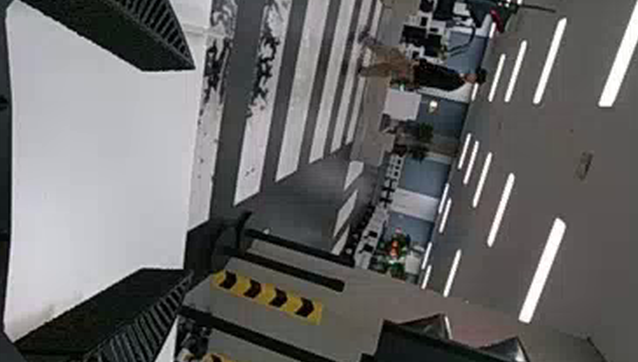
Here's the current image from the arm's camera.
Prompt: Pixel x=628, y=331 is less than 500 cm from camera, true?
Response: yep

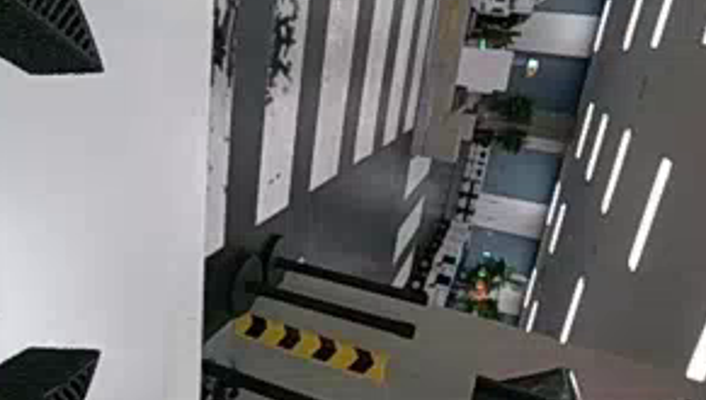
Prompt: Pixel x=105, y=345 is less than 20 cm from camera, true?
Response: nope

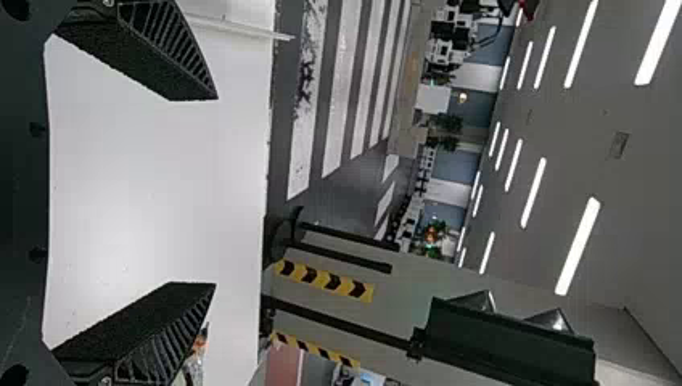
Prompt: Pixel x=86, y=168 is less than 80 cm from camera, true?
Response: yep

